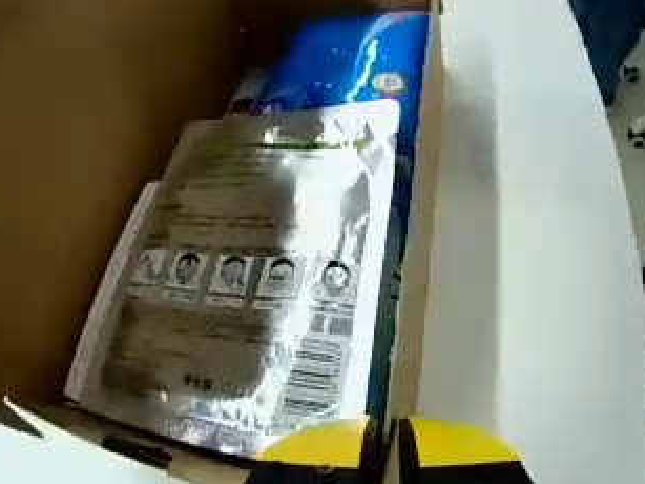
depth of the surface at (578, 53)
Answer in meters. roughly 0.290 m
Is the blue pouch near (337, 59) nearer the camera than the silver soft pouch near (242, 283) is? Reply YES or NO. NO
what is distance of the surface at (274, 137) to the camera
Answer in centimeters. roughly 21.6 cm
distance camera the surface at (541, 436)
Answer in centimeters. roughly 17.0 cm
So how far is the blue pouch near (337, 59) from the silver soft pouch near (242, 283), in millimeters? roughly 145 mm
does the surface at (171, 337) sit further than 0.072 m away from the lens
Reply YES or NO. YES
